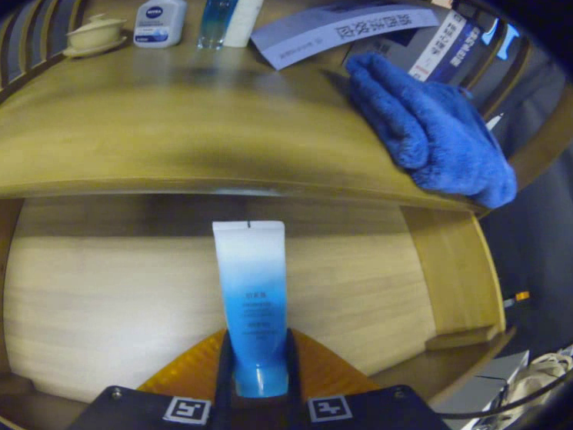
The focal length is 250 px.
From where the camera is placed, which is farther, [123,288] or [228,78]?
[228,78]

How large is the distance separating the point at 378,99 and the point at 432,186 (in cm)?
9.5

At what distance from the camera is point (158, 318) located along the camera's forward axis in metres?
0.158

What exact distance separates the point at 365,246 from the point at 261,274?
181mm

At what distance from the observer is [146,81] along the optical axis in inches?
6.48

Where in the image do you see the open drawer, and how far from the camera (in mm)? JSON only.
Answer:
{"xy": [102, 299], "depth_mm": 149}

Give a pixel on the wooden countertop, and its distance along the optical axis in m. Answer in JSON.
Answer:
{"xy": [164, 137], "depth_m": 0.129}

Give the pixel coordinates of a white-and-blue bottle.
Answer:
[159,21]

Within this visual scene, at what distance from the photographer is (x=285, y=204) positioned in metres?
0.269

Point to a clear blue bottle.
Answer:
(218,12)

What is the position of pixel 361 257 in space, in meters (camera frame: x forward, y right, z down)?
(0.261, 0.081, 0.051)

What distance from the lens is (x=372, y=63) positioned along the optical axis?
0.200m

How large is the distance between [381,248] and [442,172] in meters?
0.146

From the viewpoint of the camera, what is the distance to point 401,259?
277mm

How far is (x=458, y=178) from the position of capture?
0.160 metres

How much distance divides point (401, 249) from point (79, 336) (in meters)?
0.350

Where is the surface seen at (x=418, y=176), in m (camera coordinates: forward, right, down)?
(0.166, 0.097, -0.034)

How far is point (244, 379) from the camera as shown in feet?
0.352

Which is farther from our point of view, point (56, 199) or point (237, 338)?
point (56, 199)

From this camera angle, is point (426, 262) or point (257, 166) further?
point (426, 262)

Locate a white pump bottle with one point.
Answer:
(248, 8)

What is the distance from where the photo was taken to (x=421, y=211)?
28.9 cm

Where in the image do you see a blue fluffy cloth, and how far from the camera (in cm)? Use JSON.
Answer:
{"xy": [433, 134], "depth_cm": 15.0}
